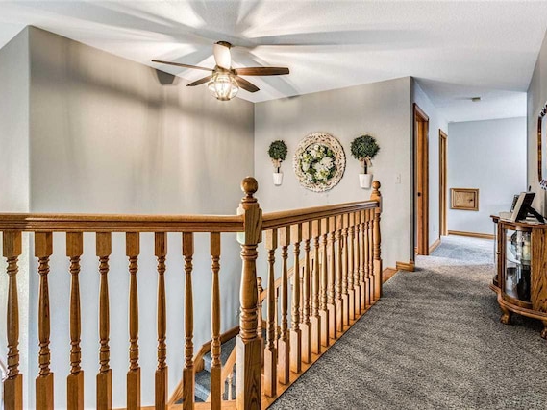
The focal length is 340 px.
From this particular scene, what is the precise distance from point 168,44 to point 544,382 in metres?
3.51

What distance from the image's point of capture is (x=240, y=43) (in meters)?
2.95

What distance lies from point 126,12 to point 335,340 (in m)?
2.70

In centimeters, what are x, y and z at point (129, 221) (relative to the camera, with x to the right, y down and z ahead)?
(-57, 6, 136)

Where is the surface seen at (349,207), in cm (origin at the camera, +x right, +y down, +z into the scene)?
(54, 2, 242)

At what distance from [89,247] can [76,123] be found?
1.08 m

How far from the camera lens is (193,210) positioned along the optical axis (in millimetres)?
4218

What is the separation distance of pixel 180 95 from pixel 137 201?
4.46 feet

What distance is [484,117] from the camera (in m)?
6.04

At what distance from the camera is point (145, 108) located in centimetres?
361

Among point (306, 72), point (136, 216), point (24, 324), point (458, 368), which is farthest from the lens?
point (306, 72)

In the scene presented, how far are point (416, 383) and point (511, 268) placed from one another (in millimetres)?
1327

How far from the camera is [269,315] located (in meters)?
1.68

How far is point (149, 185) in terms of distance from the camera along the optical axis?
364 centimetres

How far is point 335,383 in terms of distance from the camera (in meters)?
1.74

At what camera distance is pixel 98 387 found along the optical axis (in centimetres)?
141

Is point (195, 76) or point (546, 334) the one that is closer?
point (546, 334)

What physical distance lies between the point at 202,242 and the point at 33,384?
205cm

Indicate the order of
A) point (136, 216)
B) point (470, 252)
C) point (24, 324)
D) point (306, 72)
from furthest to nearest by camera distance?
point (470, 252) > point (306, 72) > point (24, 324) > point (136, 216)

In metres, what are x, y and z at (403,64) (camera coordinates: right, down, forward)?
(1.32, -1.42, 3.46)

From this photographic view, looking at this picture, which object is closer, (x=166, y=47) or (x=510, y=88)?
(x=166, y=47)

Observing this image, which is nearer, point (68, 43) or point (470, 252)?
point (68, 43)

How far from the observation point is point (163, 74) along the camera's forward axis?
381 centimetres
